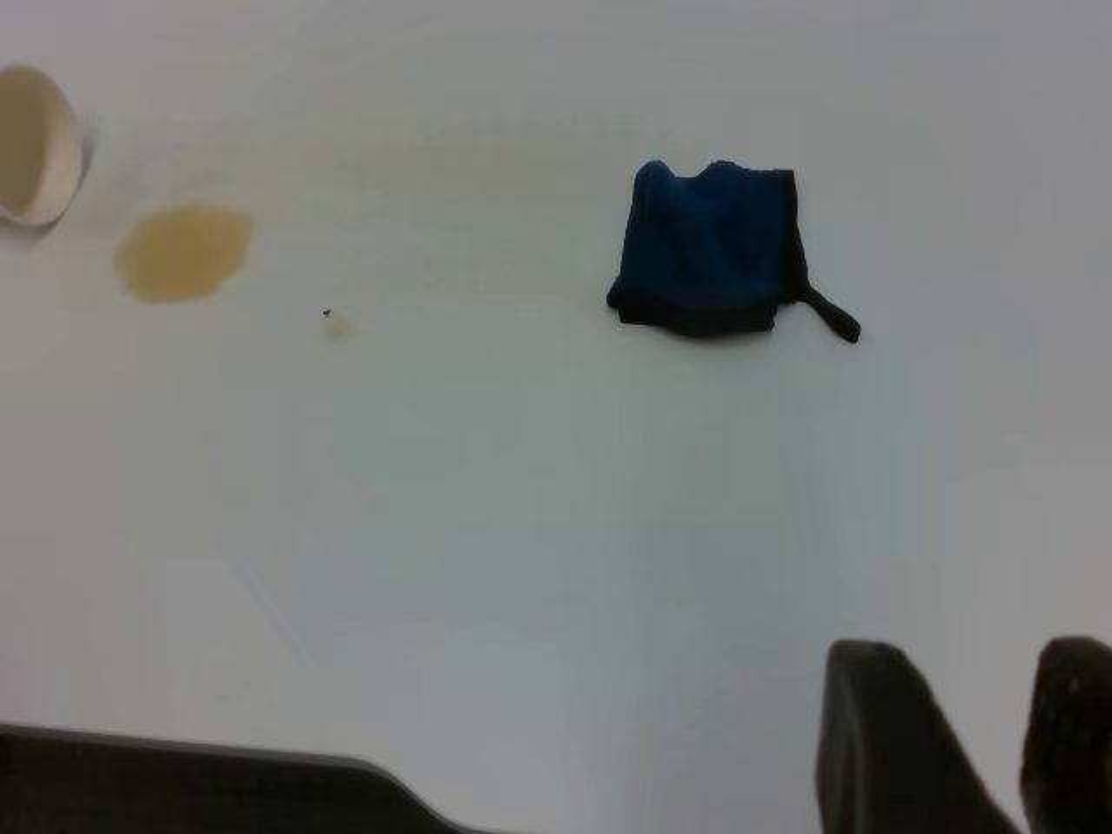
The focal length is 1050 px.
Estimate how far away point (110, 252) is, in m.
0.628
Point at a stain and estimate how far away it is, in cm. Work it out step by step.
Location: (183, 251)
Edge pixels: (115, 253), (245, 253)
Size in the image = 245 − 115 = 130 px
Real size ≈ 7.6 cm
Depth = focal length × real size / size in the image = 1050 × 7.6 / 130 = 61.4 cm
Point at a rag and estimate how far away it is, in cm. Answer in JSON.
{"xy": [709, 249], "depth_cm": 59.7}
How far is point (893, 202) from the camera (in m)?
0.634
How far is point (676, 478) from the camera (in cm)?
53.3
